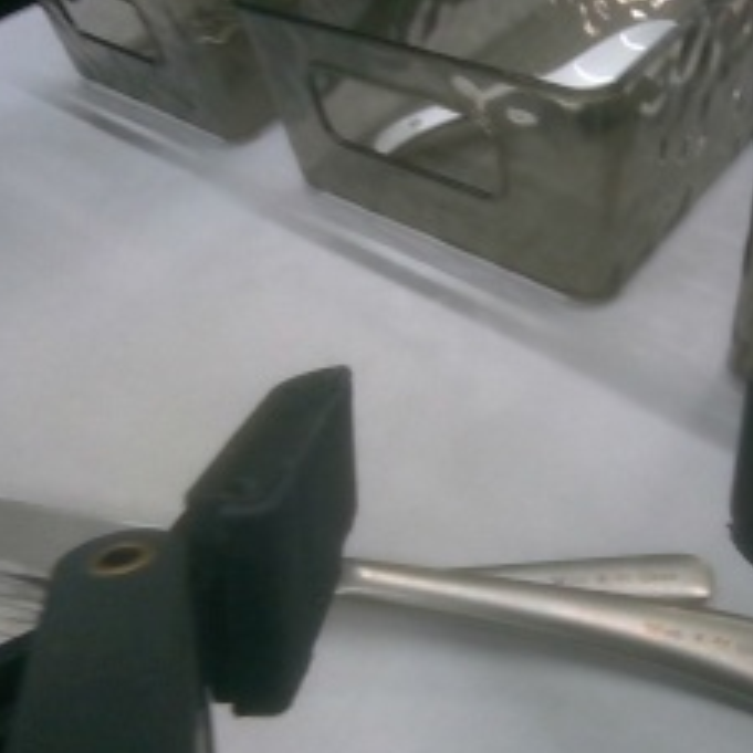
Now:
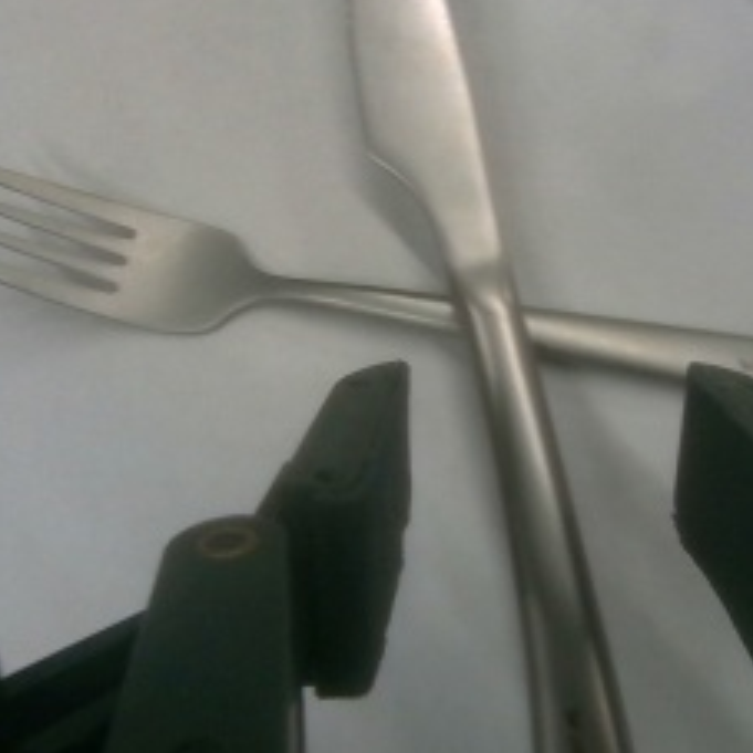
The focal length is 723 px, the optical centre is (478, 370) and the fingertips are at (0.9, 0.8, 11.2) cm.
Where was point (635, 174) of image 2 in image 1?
[464, 468]
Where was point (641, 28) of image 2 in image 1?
[456, 378]
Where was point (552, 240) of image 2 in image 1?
[408, 523]
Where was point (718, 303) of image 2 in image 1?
[536, 543]
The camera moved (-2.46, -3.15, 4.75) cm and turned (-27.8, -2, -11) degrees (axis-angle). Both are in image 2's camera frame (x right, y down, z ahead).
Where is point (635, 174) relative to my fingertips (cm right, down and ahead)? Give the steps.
Match in image 1: (464, 468)
Lens distortion: small
Corrected for the turn = (464, 468) rotated by (27.8, 2, 11) degrees = (506, 106)
Disparity in x = 506 - 635 = -129 px
Pixels from centre = 506 - 478 = 28 px
Depth = (focal length * move right - pixels from centre * move ahead) / disparity = (723 * (-2.46) - 28 * 4.75) / (-129) = (-1778.58 - 133) / (-129) = -1911.58 / (-129) = 14.8 cm
Right of the camera = (x - centre x) * depth / focal length = (635 - 478) * 14.8 / 723 = 3.2 cm
Down from the camera = (y - centre y) * depth / focal length = (174 - 370) * 14.8 / 723 = -4.0 cm
From the fingertips = (right, down, depth) - fingertips = (3.2, -4.0, 14.8) - (0.9, 0.8, 11.2) = (2.3, -4.8, 3.6) cm
If I closed now, would that point be between the fingertips? no
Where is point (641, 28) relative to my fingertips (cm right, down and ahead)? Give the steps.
Match in image 1: (456, 378)
Lens distortion: small
Corrected for the turn = (456, 378) rotated by (27.8, 2, 11) degrees = (516, -1)
Disparity in x = 516 - 641 = -125 px
Pixels from centre = 516 - 478 = 38 px
Depth = (focal length * move right - pixels from centre * move ahead) / disparity = (723 * (-2.46) - 38 * 4.75) / (-125) = (-1778.58 - 180.5) / (-125) = -1959.08 / (-125) = 15.7 cm
Right of the camera = (x - centre x) * depth / focal length = (641 - 478) * 15.7 / 723 = 3.5 cm
Down from the camera = (y - centre y) * depth / focal length = (28 - 370) * 15.7 / 723 = -7.4 cm
From the fingertips = (right, down, depth) - fingertips = (3.5, -7.4, 15.7) - (0.9, 0.8, 11.2) = (2.6, -8.2, 4.5) cm
If I closed now, would that point be between the fingertips? no
